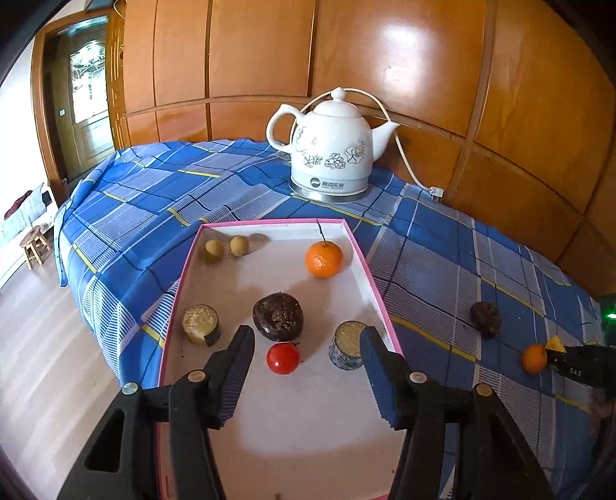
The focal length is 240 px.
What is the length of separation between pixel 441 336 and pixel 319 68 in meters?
0.592

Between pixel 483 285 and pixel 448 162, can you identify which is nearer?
pixel 483 285

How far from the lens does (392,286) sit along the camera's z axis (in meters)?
0.260

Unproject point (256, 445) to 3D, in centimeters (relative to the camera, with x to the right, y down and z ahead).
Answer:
(-3.7, 13.1, 13.7)

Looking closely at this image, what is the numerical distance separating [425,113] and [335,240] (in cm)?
37.0

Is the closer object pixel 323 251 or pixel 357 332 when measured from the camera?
pixel 357 332

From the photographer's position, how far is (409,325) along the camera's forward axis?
224 mm

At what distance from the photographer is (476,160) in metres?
0.379

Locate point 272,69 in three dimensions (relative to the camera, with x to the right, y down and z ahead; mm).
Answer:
(-88, -522, 455)

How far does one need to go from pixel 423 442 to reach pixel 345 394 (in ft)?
0.460

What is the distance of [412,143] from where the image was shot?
437 mm

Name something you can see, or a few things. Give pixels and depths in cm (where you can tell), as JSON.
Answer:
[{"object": "small red fruit", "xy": [283, 359], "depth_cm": 17.0}, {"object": "pink-rimmed white tray", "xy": [308, 423], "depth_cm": 15.3}, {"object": "dark wrinkled fruit", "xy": [278, 316], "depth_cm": 19.5}, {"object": "white floral kettle", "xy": [331, 154], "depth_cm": 34.0}, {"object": "wooden floor", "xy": [46, 346]}]

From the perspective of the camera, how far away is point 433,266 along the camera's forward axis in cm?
29.9

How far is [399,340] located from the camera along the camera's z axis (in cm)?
21.2

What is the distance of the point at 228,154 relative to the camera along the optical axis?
1.868ft

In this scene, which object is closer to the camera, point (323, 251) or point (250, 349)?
point (250, 349)

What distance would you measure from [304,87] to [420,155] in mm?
324

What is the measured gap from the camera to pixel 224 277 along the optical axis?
0.254 m
